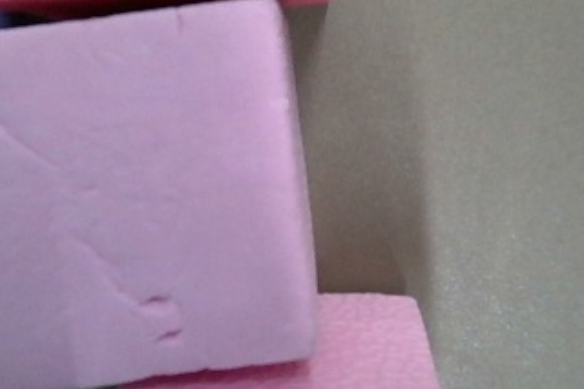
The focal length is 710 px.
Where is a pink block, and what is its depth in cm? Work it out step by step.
Position in the image: (103, 168)
Edges: (77, 22), (123, 381)
Span in the image = √((123 - 77)² + (381 - 22)²) = 362 px
Actual span ≈ 5.8 cm
Distance from the camera = focal length · actual span / span in the image = 710 · 5.8 / 362 = 11.4 cm
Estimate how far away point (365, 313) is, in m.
0.165
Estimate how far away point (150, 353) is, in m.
0.118
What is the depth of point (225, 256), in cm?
11.5
